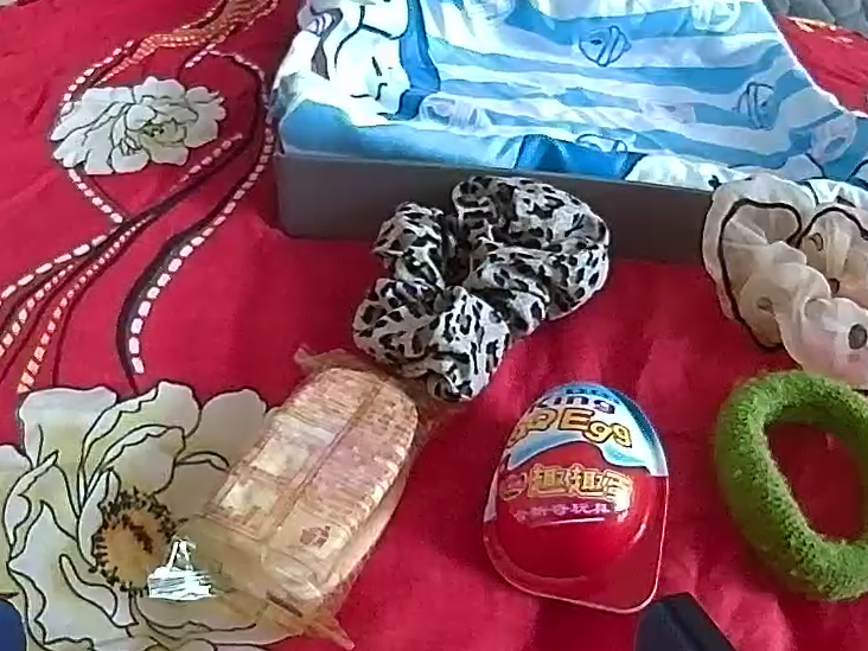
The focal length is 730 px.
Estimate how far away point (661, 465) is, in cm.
19.2
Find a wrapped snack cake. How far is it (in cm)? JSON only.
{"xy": [312, 493], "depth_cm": 18.8}
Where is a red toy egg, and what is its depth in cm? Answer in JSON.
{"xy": [575, 487], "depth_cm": 17.9}
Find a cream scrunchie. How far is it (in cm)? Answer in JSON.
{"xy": [822, 279], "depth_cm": 21.4}
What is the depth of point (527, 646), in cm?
18.2
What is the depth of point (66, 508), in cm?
20.2
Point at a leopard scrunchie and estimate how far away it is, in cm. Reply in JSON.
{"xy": [478, 275], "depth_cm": 23.8}
